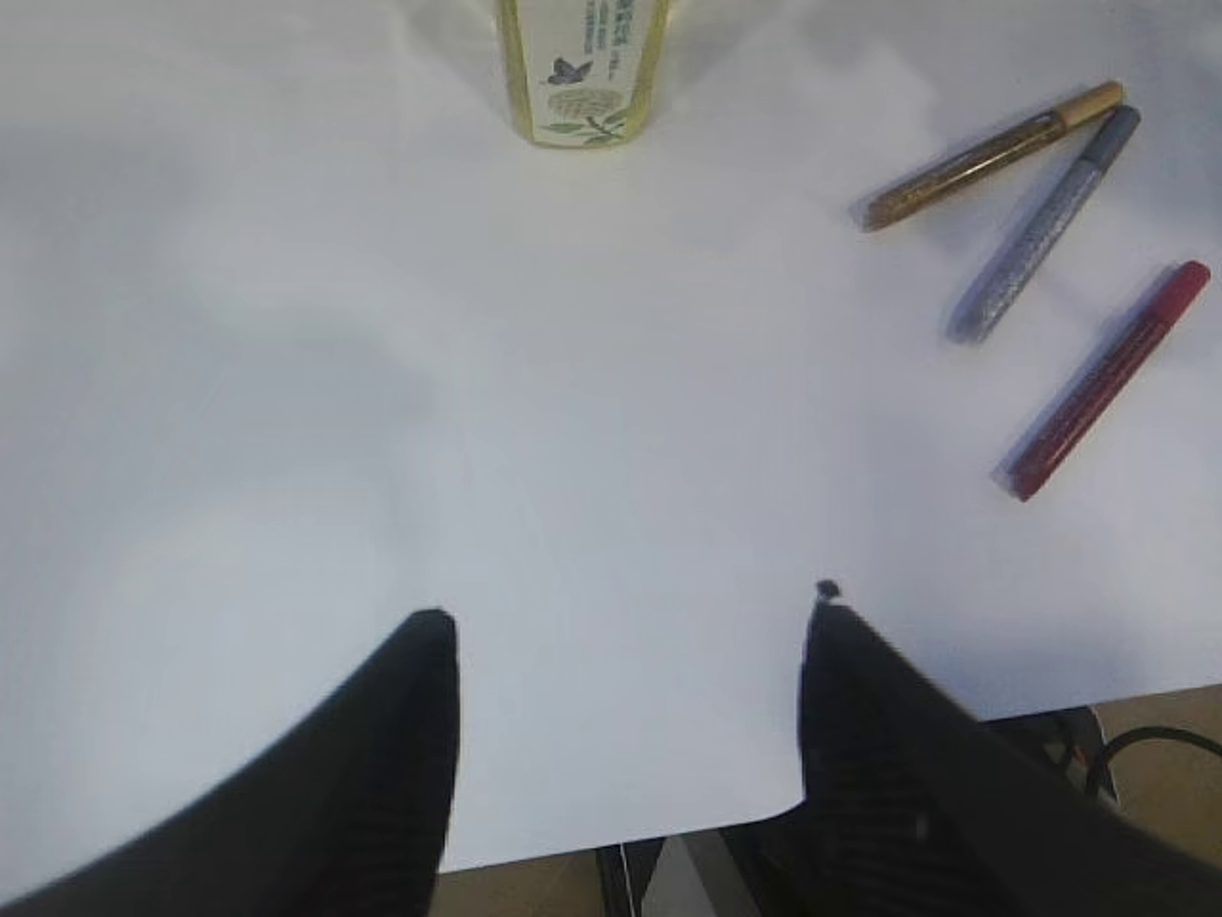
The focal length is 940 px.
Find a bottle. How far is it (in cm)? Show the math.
Location: (579, 56)
Endpoints: (508, 74), (653, 74)
Apparent span = 653 - 508 = 145 px
Real span: about 5.4 cm
Distance from the camera = focal length * real span / apparent span = 940 * 5.4 / 145 = 35.0 cm
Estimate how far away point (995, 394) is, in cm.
41.1
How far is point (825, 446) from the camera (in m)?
0.405
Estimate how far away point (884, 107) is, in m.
0.422
